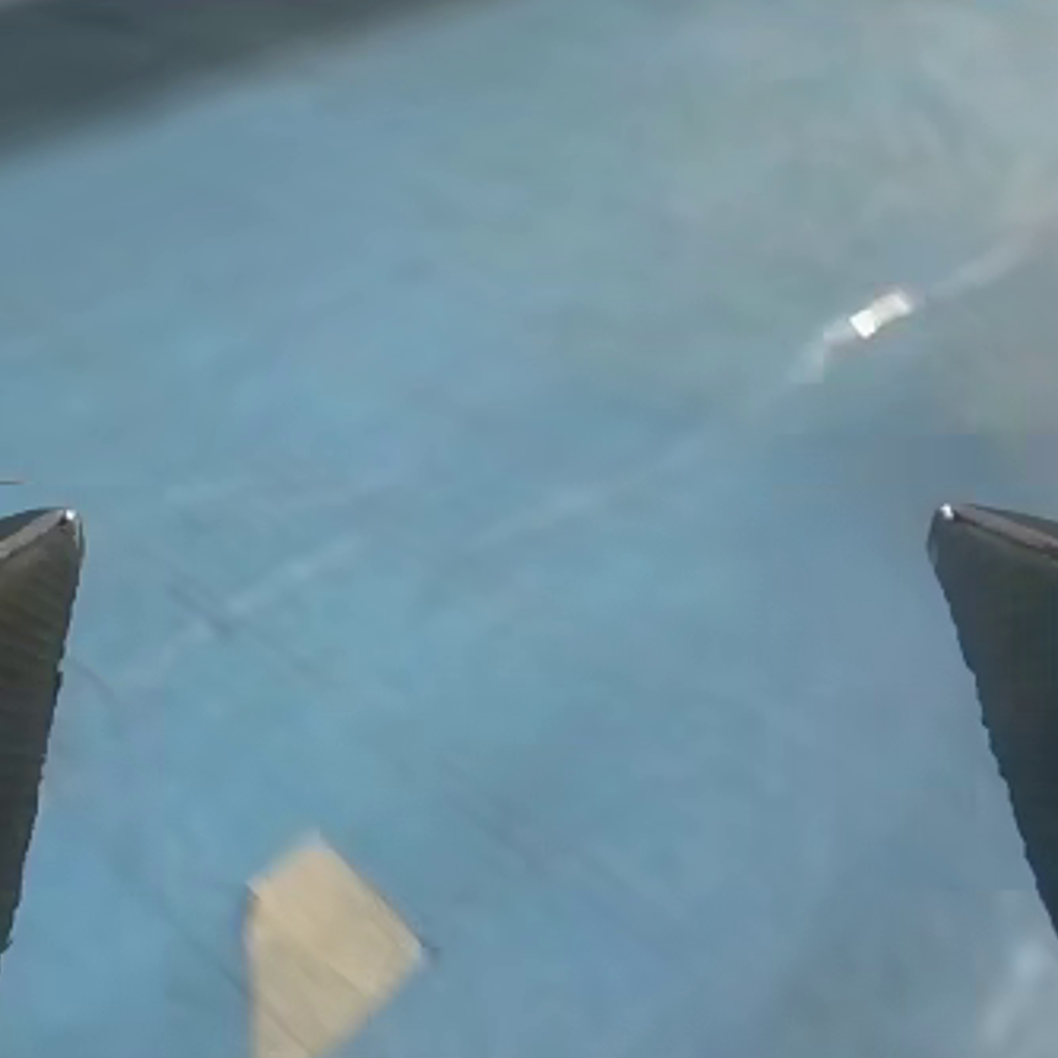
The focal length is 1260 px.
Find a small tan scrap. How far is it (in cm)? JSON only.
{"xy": [318, 951], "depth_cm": 17.4}
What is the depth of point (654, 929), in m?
0.173
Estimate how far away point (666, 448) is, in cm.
26.8
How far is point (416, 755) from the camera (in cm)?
20.2
